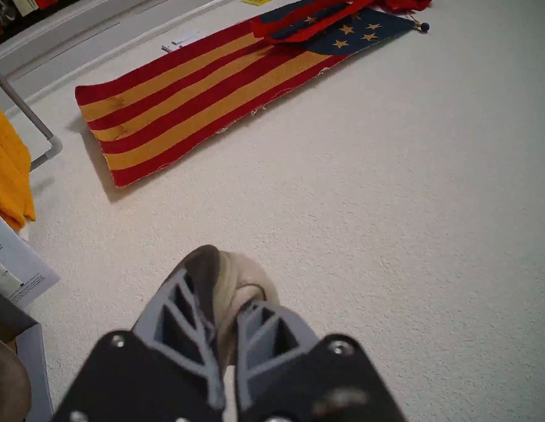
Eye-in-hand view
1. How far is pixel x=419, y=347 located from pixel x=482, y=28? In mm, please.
around 726 millimetres
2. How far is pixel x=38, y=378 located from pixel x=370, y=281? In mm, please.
around 327 millimetres
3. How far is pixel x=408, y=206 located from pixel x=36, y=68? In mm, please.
around 1710 millimetres
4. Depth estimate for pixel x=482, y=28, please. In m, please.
around 0.618 metres
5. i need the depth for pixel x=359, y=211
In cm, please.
around 37.6 centimetres
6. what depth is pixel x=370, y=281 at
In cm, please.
around 32.3 centimetres
